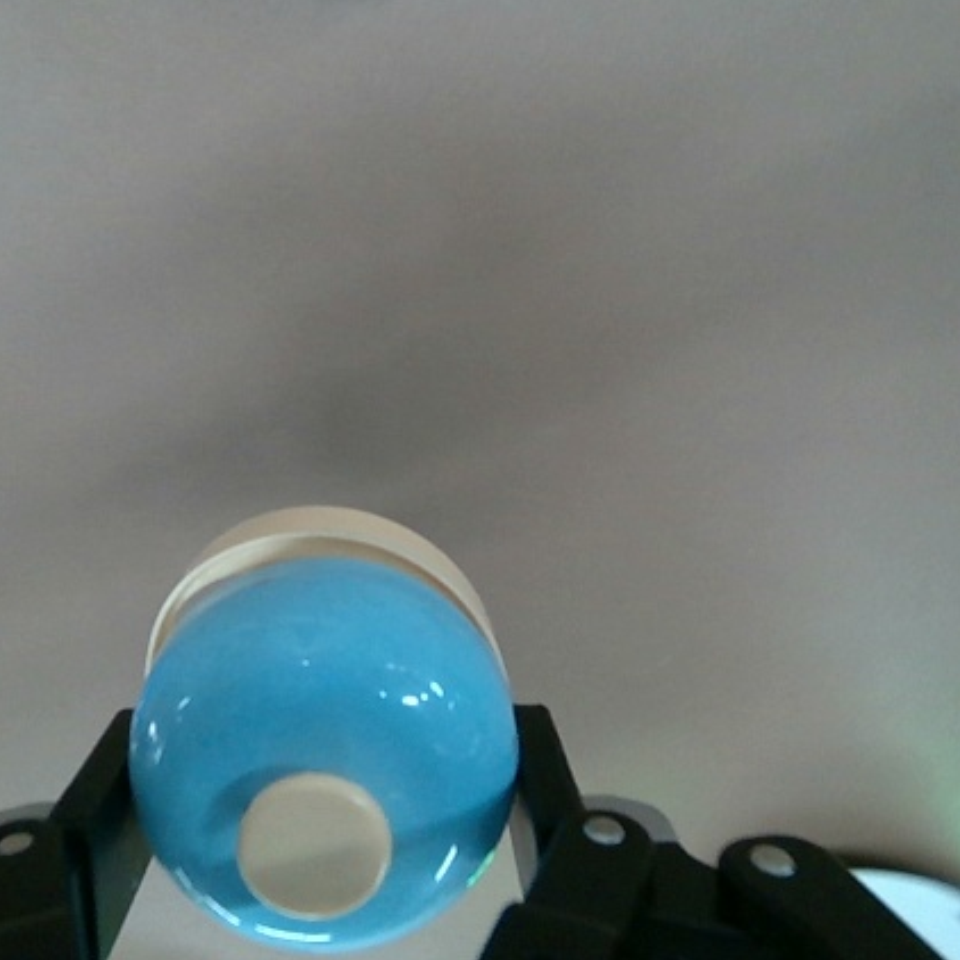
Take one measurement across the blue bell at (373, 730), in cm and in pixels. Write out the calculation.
True span ≈ 5.4 cm
Edges: (135, 730), (515, 730)
Span in pixels = 515 - 135 = 380 px
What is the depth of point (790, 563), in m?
0.324
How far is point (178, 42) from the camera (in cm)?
26.1
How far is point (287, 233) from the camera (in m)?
0.286
